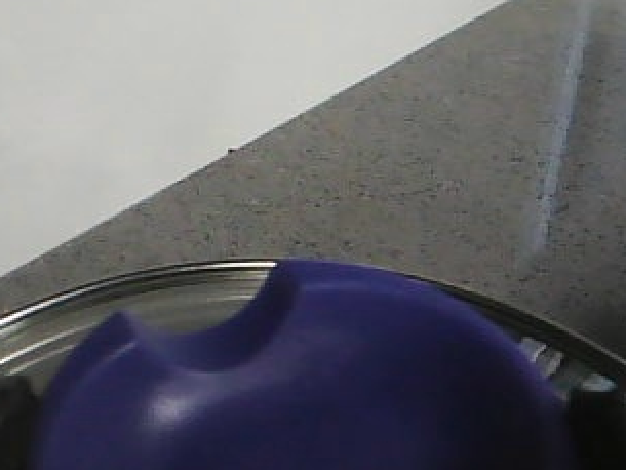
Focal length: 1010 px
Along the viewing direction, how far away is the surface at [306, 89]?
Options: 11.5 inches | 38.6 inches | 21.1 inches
21.1 inches
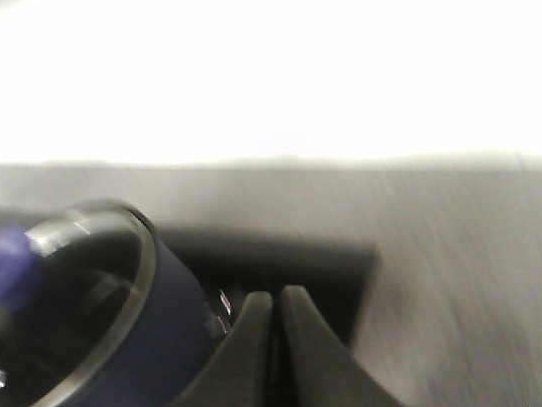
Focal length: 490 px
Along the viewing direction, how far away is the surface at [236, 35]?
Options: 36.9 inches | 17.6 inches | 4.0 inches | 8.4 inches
17.6 inches
